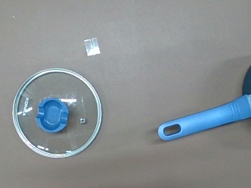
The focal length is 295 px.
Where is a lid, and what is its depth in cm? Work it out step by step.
Pixel: (57, 112)
Opposite edges: (57, 68), (57, 157)
Span in the image = 157 - 68 = 89 px
Real span ≈ 17.0 cm
Depth = focal length * real span / span in the image = 295 * 17.0 / 89 = 56.3 cm
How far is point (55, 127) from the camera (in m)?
0.52
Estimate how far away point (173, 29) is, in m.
0.54
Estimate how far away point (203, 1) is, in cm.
53.6
